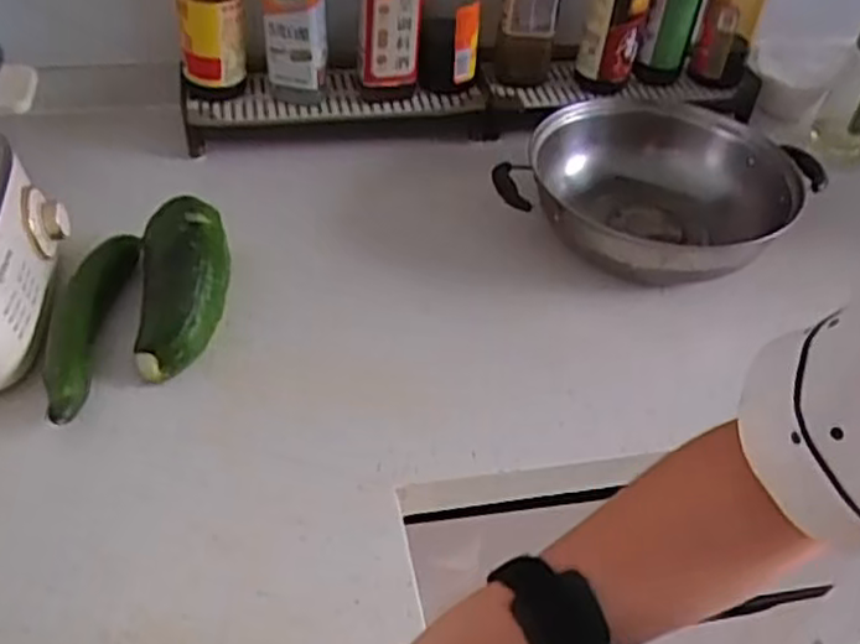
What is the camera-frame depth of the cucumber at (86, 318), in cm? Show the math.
Opposite edges: (121, 234), (51, 422)
Actual size parallel to the image plane ≈ 16.8 cm
Size in the image = √((121 − 51)² + (422 − 234)²) = 201 px
Focal length ≈ 840 px
Distance from the camera = focal length × actual size / size in the image = 840 × 16.8 / 201 = 70.2 cm
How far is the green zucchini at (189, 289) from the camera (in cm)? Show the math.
Opposite edges: (187, 195), (173, 377)
Actual size parallel to the image plane ≈ 15.7 cm
Size in the image = √((187 − 173)² + (377 − 195)²) = 183 px
Distance from the camera = focal length × actual size / size in the image = 840 × 15.7 / 183 = 72.1 cm
